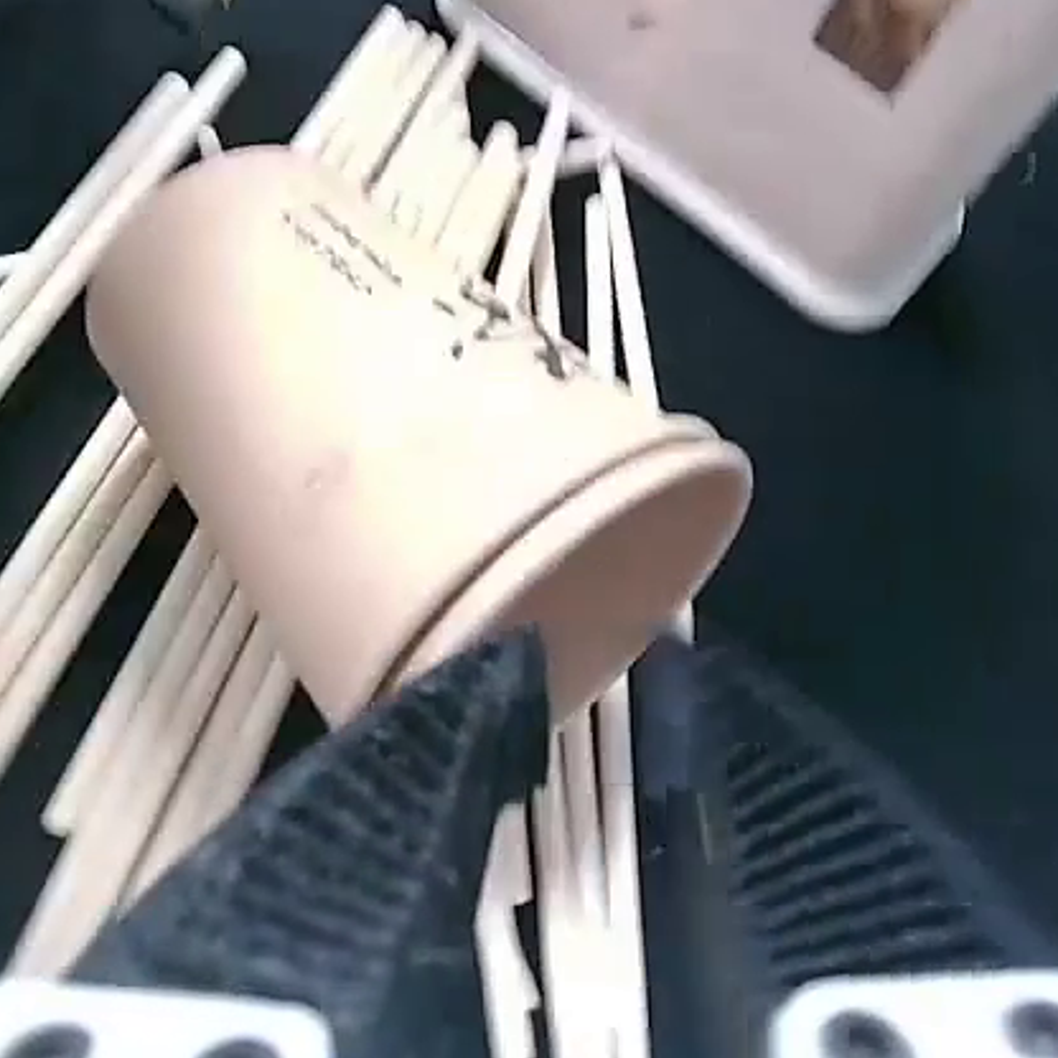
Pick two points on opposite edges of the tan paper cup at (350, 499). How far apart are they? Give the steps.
Actual size ≈ 5.5 cm
Edges: (270, 622), (487, 293)
Apparent size = √((487 - 270)² + (622 - 293)²) = 394 px
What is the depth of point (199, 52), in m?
0.262
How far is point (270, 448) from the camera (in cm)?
15.4
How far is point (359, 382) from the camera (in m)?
0.153
